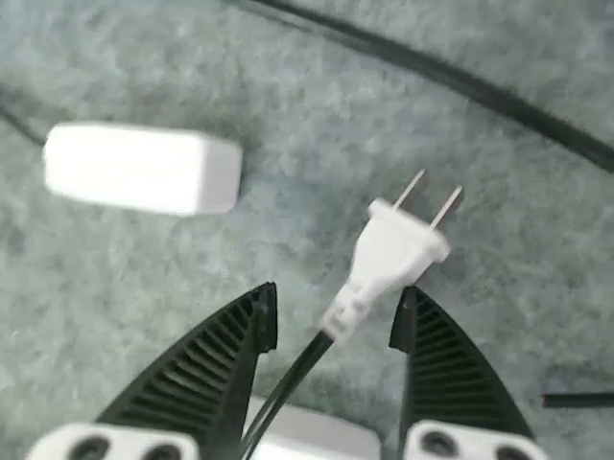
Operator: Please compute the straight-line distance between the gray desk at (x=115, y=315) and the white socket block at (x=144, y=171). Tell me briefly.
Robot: That's roughly 6.3 cm.
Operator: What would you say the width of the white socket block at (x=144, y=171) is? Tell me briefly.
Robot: I'd say 2.2 cm.
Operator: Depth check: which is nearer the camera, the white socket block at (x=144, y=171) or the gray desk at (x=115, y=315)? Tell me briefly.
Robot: The nearer one is the white socket block.
